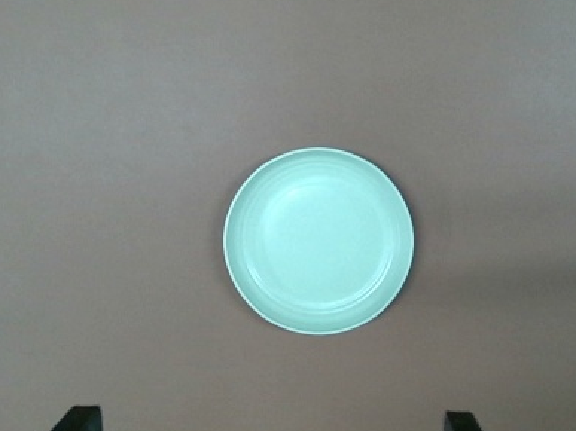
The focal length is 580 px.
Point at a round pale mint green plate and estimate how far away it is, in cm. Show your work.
Position in the image: (317, 229)
Opposite edges: (224, 240), (413, 240)
Size in the image = 413 − 224 = 189 px
Physical size ≈ 19.9 cm
Depth = focal length × physical size ÷ size in the image = 580 × 19.9 ÷ 189 = 61.1 cm
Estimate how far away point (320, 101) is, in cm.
61.3
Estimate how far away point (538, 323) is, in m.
0.64
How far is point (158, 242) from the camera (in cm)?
63.6
